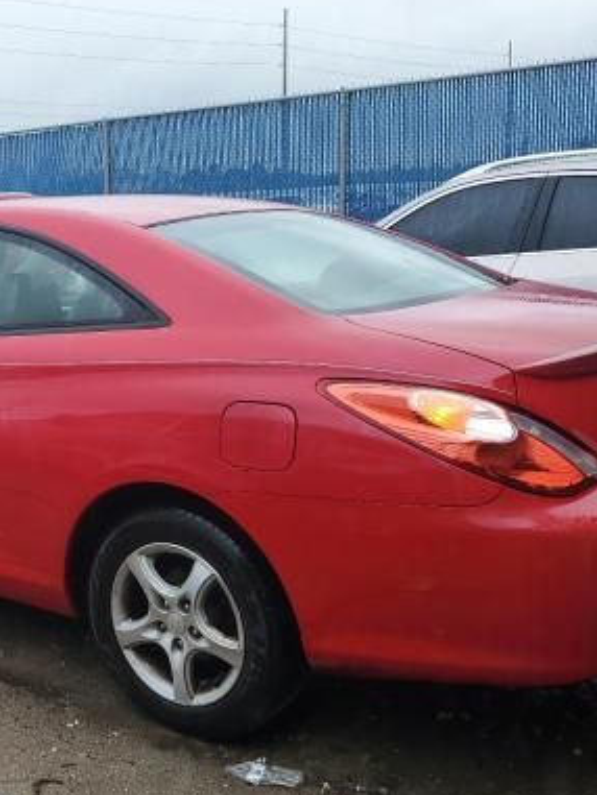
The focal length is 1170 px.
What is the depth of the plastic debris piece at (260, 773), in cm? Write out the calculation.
Edges: (226, 769), (304, 776)
Actual size: about 21.2 cm
Size in the image = sqrt((304 - 226)^2 + (776 - 769)^2) = 78 px
Depth = focal length * actual size / size in the image = 1170 * 21.2 / 78 = 318.0 cm
